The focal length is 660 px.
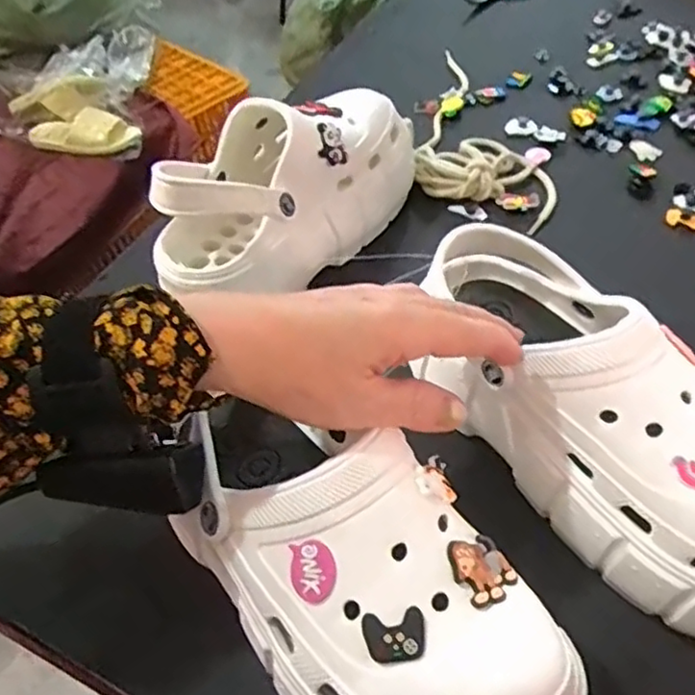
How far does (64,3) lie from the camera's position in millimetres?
1531

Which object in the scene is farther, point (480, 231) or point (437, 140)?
point (437, 140)

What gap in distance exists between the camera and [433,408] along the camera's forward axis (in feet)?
0.947

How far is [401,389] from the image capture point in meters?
0.282

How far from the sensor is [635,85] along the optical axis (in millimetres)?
686

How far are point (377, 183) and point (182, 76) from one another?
1.310 metres

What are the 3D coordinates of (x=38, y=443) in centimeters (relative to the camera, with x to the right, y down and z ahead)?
(-13.0, 4.1, 27.3)

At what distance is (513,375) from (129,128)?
4.235 feet

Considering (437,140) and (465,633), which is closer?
(465,633)

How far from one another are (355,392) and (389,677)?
11.5 cm

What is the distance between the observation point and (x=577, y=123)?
647 millimetres

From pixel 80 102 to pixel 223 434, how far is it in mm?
1294

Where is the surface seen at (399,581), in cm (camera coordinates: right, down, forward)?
(2.1, 9.7, 26.8)

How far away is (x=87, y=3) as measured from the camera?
1598 mm

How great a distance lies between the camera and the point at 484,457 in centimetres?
41.0

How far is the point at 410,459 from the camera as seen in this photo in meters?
0.288

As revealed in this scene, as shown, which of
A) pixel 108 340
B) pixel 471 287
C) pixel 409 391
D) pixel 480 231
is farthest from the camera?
pixel 471 287

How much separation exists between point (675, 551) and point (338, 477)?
16.3 cm

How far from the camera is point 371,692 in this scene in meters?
0.258

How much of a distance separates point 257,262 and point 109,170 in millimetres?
1168

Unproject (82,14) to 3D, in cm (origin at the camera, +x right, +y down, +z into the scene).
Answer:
(-63.6, -79.3, 161.4)

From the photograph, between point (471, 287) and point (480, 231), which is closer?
point (480, 231)

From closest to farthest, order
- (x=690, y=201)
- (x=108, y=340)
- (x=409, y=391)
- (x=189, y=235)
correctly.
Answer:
(x=108, y=340) < (x=409, y=391) < (x=189, y=235) < (x=690, y=201)
